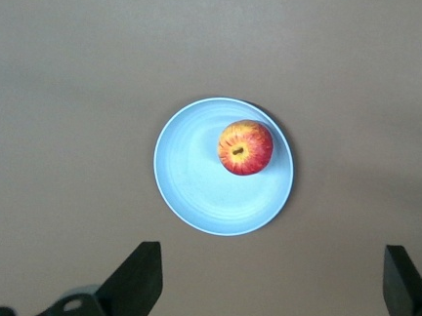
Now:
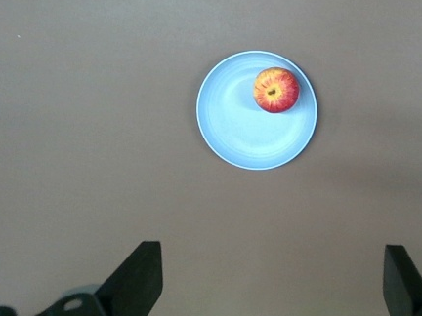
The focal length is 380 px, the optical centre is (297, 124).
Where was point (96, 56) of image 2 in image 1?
[52, 84]
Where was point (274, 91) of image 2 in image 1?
[241, 150]
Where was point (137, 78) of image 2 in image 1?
[94, 114]
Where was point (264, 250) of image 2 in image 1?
out of view
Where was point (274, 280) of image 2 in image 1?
out of view
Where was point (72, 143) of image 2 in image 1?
[20, 179]
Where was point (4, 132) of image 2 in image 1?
out of view
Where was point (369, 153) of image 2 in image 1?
[354, 228]
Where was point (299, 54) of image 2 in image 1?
[279, 104]
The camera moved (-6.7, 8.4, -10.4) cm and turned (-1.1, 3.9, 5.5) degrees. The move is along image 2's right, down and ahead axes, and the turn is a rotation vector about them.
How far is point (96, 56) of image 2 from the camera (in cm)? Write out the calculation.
Match in image 1: (52, 84)
Lens distortion: small
Corrected for the turn = (52, 84) rotated by (1.1, -3.9, -5.5) degrees = (10, 101)
Shift in x = 10 - 96 = -86 px
Pixels from centre = 10 - 297 = -287 px
Depth = (focal length · move right - pixels from centre · move ahead) / shift = (380 · (-6.7) - (-287) · (-10.4)) / (-86) = (-2546 - 2984.8) / (-86) = -5530.8 / (-86) = 64.3 cm
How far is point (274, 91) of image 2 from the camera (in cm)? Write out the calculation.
Match in image 1: (241, 150)
Lens distortion: small
Corrected for the turn = (241, 150) rotated by (1.1, -3.9, -5.5) degrees = (217, 150)
Shift in y = 150 - 91 = 59 px
Pixels from centre = 150 - 124 = 26 px
Depth = (focal length · move down - pixels from centre · move ahead) / shift = (380 · 8.4 - 26 · (-10.4)) / 59 = (3192 - (-270.4)) / 59 = 3462.4 / 59 = 58.7 cm
